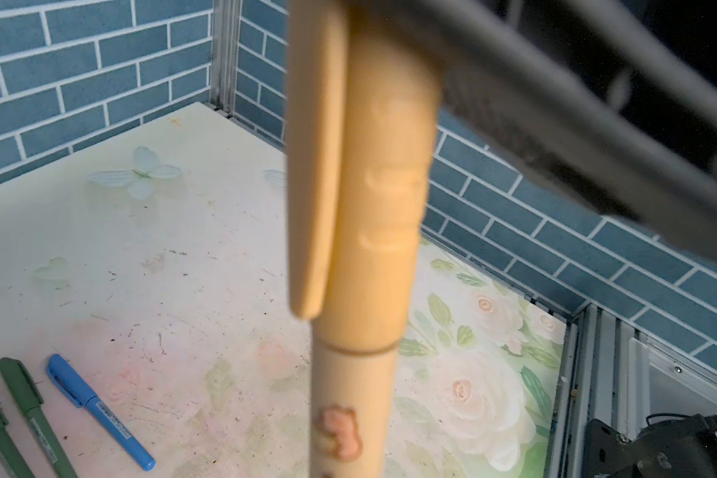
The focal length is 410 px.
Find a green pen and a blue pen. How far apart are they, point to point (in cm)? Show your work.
Green pen: pixel (23, 391), depth ≈ 36.0 cm
Blue pen: pixel (72, 386), depth ≈ 37.1 cm
Difference in the image plane ≈ 3.6 cm
Depth difference = 37.1 - 36.0 = 1.1 cm
Distance = √(difference in the image plane² + depth difference²) = √(3.6² + 1.1²) = 3.8 cm
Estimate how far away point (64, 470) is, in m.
0.332
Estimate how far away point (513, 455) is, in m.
0.451
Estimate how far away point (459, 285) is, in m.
0.601
